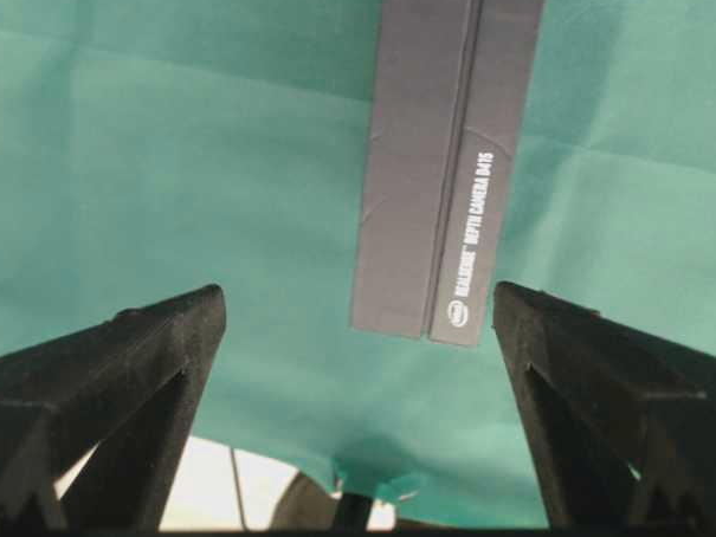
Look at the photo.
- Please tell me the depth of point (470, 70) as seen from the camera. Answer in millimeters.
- 264mm
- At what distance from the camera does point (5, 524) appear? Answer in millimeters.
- 84mm
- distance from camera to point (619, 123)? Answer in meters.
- 0.346m
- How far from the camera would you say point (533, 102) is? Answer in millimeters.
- 350mm
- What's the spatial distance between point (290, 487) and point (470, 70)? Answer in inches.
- 12.0in
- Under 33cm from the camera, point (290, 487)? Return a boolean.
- False
